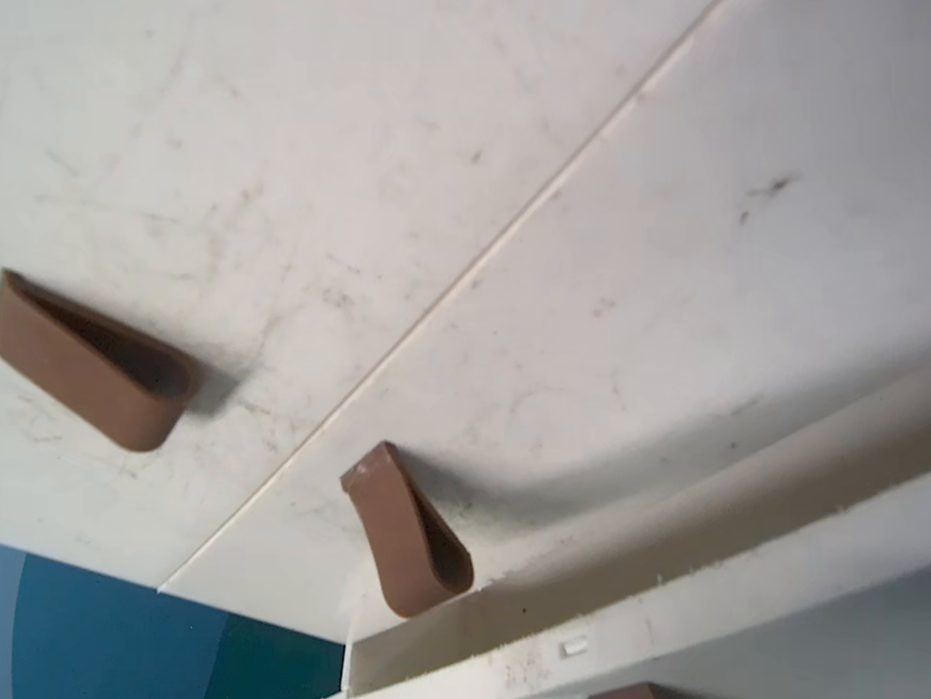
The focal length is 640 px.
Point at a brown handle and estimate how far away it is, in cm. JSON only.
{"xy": [128, 383], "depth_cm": 11.2}
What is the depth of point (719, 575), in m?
0.13
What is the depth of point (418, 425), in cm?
13.1
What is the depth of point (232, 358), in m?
0.12
